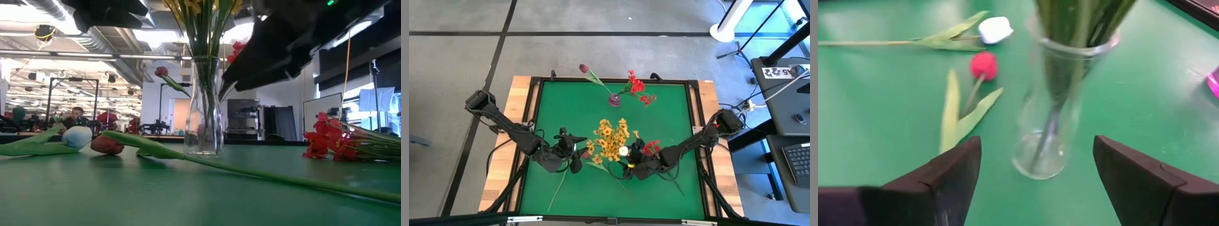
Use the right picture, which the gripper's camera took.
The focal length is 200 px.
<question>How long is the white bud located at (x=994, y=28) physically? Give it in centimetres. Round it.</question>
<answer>5 centimeters</answer>
